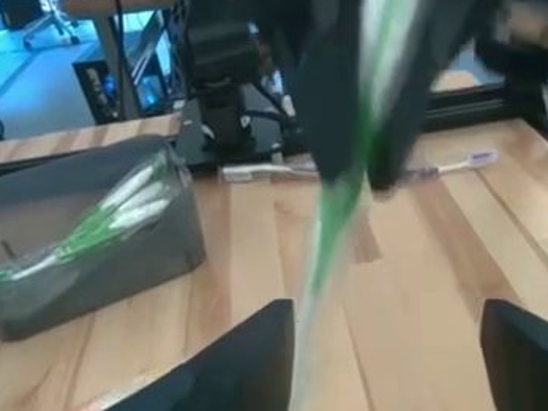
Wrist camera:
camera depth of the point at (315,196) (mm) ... 536
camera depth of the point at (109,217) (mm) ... 479
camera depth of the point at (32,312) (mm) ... 426
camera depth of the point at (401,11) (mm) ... 135
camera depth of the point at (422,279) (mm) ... 403
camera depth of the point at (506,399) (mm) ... 86
